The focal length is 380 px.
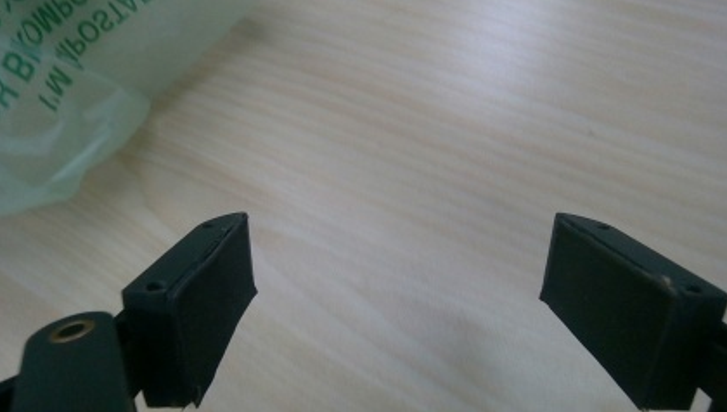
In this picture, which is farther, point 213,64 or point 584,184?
point 213,64

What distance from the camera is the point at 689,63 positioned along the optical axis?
202 mm

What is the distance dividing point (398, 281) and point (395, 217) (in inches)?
1.13

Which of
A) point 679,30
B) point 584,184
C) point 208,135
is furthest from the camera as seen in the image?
point 679,30

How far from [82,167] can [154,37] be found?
74mm

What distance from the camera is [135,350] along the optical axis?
6.3 cm

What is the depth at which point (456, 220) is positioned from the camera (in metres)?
0.164

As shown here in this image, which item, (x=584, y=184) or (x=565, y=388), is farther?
(x=584, y=184)

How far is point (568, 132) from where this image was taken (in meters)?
0.184

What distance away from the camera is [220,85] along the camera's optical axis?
207 mm

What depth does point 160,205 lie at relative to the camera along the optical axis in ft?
0.571

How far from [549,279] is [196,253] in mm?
82

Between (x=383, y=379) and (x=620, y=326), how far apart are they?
86 mm

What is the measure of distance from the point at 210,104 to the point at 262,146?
4.3 cm

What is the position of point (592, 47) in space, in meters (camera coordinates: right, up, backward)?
(0.129, 0.089, -0.210)

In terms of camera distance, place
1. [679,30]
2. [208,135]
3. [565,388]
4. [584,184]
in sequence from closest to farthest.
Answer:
1. [565,388]
2. [584,184]
3. [208,135]
4. [679,30]

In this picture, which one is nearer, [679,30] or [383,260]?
[383,260]

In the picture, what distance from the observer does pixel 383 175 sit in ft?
0.577

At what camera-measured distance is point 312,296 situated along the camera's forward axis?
151 millimetres

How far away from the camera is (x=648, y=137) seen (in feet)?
0.592

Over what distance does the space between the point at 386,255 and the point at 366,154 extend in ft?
0.170

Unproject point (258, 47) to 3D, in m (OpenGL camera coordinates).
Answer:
(-0.061, 0.093, -0.220)

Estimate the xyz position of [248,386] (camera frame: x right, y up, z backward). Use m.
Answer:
(-0.042, -0.066, -0.137)
